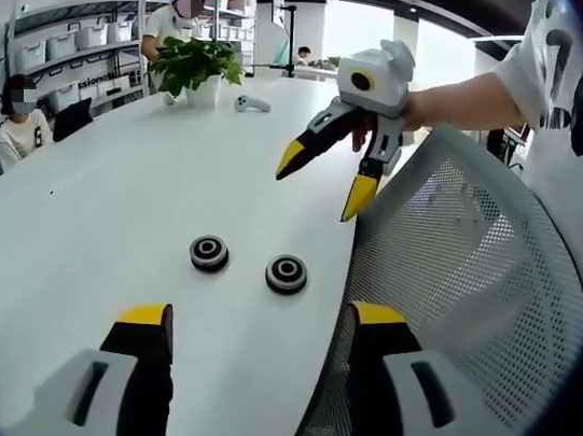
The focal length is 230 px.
Estimate the small metal wheel at (286, 271)'s real width, not how big it looks in the image. (Unit: inches)
1.7 inches
